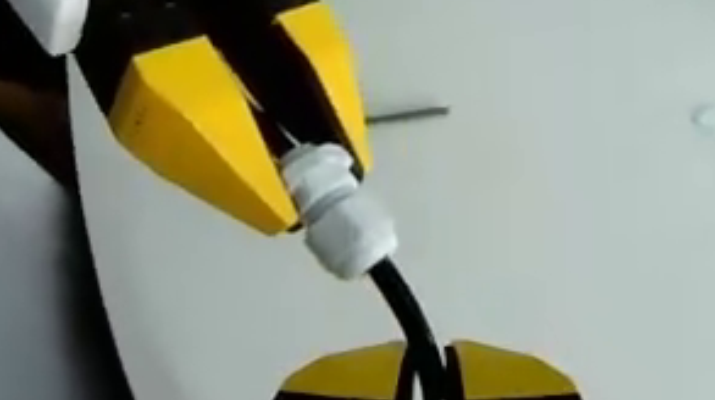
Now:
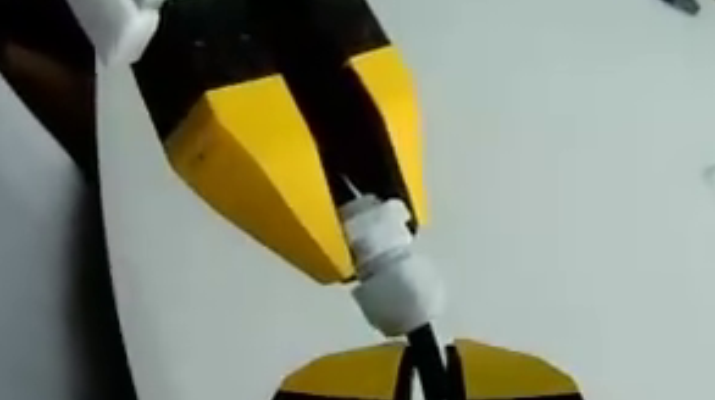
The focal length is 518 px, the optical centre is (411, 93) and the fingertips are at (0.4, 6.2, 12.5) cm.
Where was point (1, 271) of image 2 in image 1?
out of view
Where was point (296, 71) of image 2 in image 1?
[222, 32]
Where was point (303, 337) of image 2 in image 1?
[306, 339]
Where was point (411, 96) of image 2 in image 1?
[344, 46]
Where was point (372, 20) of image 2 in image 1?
out of view
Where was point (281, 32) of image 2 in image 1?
out of view
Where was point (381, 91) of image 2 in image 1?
[311, 43]
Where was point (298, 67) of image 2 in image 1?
[225, 27]
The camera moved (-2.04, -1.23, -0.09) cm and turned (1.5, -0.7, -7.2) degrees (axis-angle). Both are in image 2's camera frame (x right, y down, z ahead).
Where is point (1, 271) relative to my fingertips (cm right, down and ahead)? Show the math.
In image 1: out of view, so can't triangulate
Depth ~ 20.8 cm
Right of the camera ~ -22.9 cm
Down from the camera ~ 9.9 cm
Offset = (right, down, depth) - fingertips = (-22.9, 9.9, 20.8) - (0.4, 6.2, 12.5) = (-23.3, 3.7, 8.3) cm
Between the fingers? no
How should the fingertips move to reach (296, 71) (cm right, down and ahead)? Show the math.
In image 1: (222, 32)
Lens distortion: too large to triangulate
Depth ~ 13.2 cm
Right of the camera = (x - centre x) * depth / focal length = (296 - 411) * 13.2 / 518 = -2.9 cm
Down from the camera = (y - centre y) * depth / focal length = (71 - 93) * 13.2 / 518 = -0.6 cm
Offset = (right, down, depth) - fingertips = (-2.9, -0.6, 13.2) - (0.4, 6.2, 12.5) = (-3.3, -6.8, 0.7) cm
Between the fingers? no
